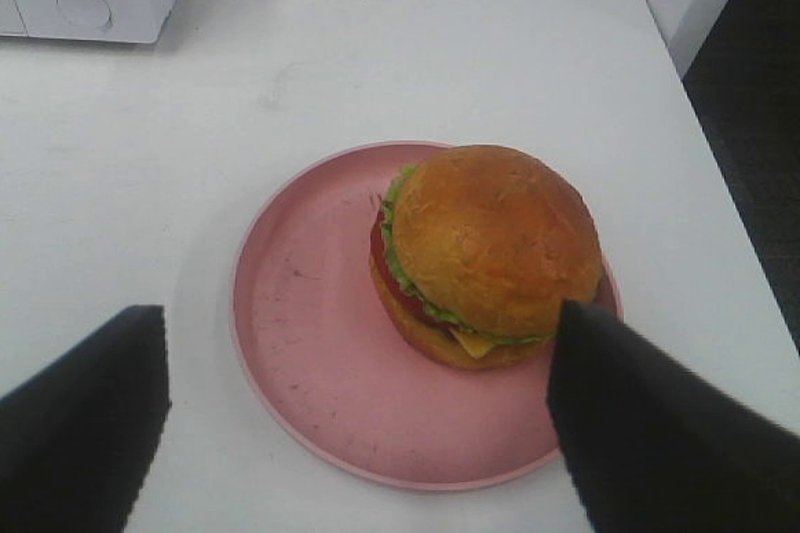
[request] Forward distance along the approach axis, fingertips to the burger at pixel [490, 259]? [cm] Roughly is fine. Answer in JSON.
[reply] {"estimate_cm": 17}
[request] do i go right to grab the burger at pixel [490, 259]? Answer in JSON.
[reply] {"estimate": true}
